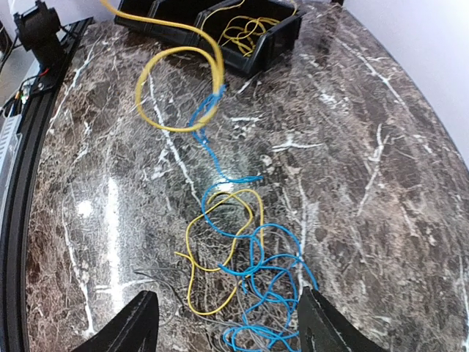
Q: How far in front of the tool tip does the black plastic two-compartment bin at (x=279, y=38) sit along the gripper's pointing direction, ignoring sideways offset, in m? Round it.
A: 0.35 metres
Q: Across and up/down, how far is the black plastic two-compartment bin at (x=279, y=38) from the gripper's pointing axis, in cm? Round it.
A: right: 8 centimetres and up: 13 centimetres
